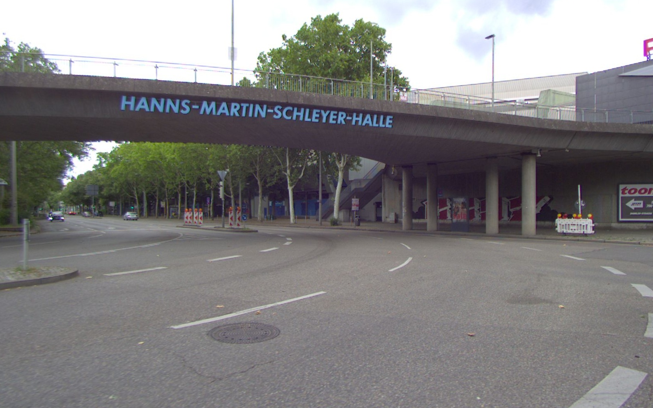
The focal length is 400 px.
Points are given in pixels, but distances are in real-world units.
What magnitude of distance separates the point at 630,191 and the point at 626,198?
1.68ft

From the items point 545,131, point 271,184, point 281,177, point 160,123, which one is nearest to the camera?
point 160,123

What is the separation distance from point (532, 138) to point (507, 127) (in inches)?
86.4

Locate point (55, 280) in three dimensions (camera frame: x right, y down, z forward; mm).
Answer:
(-5100, 1381, 7595)

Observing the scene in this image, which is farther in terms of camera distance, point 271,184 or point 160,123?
point 271,184

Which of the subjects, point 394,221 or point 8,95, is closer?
point 8,95

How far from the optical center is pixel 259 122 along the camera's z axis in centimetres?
1943

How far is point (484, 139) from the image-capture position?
23600mm

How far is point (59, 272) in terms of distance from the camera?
795 centimetres

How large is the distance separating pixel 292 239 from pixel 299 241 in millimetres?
726

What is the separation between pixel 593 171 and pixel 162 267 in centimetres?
3244

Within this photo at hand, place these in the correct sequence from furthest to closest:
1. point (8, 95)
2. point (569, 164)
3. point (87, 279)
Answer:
1. point (569, 164)
2. point (8, 95)
3. point (87, 279)

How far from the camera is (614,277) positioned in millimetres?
9014

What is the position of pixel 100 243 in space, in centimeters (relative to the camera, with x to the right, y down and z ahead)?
(-883, 148, 1577)

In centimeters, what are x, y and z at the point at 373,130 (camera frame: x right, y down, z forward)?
(248, -371, 2122)

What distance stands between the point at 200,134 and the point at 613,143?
25.0 metres

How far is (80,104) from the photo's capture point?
16704 millimetres

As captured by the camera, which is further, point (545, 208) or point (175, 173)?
point (175, 173)

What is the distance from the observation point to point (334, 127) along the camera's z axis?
67.5 feet

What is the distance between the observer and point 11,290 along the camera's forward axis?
6.85m

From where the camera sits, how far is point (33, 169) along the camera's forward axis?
31.6m

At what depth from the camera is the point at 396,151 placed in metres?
28.7

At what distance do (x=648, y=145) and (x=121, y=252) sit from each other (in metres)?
30.0
